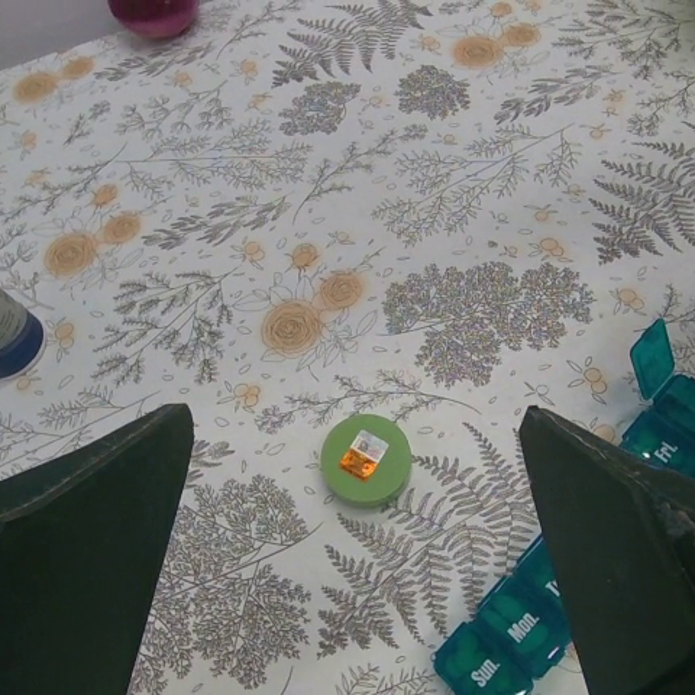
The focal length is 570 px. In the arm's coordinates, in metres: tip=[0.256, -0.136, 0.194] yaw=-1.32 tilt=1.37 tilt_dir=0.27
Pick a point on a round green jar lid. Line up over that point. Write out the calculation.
Round green jar lid: at (388, 481)
Spot straight below the gripper: (381, 541)
Offset right in the picture ≈ 0.005 m
Offset up in the picture ≈ 0.028 m
Picture right, in the arm's axes = (cos(yaw), sin(yaw)) = (cos(-1.32), sin(-1.32)) = (0.248, -0.969)
Picture up, in the arm's axes = (-sin(yaw), cos(yaw)) = (0.969, 0.248)
Move = offset right * picture right + offset up * picture up = 0.005 * (0.248, -0.969) + 0.028 * (0.969, 0.248) = (0.028, 0.002) m
Target = tip + move = (0.256, -0.136) + (0.028, 0.002) = (0.284, -0.134) m
Length of the move = sqrt(0.028^2 + 0.002^2) = 0.028 m
Lined up to begin with (within 0.02 m)? 0.028 >= 0.02, so no
